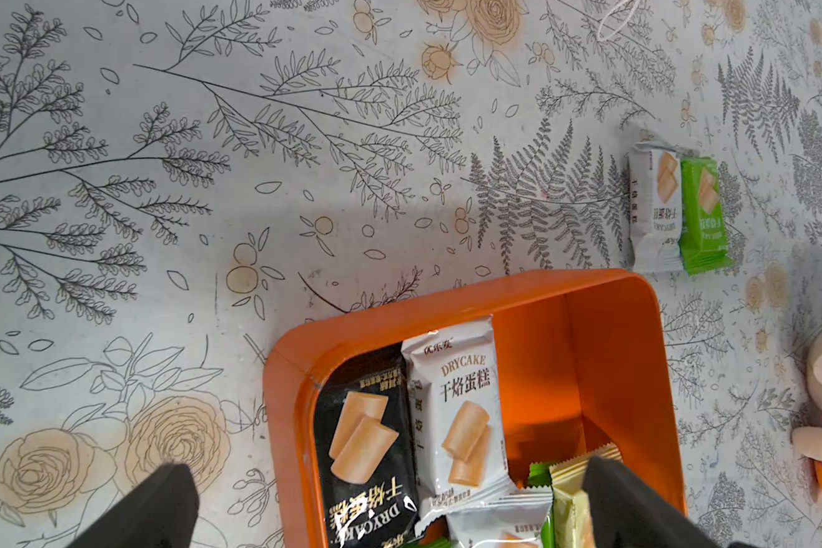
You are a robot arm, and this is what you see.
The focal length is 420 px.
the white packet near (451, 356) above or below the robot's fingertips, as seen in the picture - Above.
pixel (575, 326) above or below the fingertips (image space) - Above.
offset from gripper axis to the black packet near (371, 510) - 0.004 metres to the left; 0.072 metres down.
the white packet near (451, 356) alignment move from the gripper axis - 0.030 metres to the right; 0.036 metres down.
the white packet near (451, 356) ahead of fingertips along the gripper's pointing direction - 0.079 metres.
